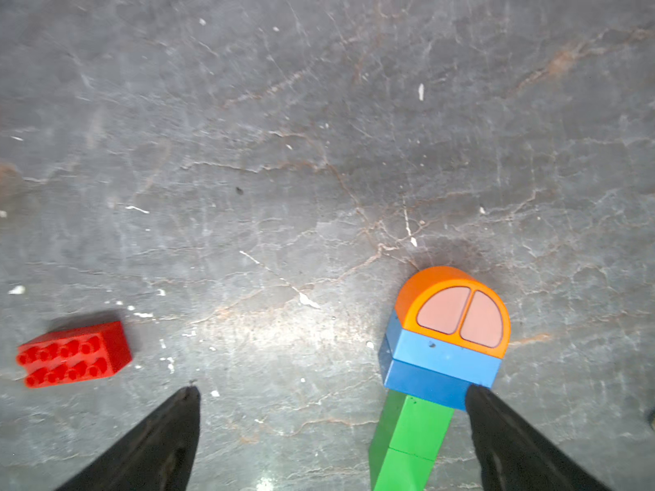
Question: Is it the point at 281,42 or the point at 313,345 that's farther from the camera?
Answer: The point at 313,345 is the farther one.

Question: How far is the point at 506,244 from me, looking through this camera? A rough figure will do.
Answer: Close to 184 mm.

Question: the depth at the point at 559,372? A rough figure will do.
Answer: About 197 mm.

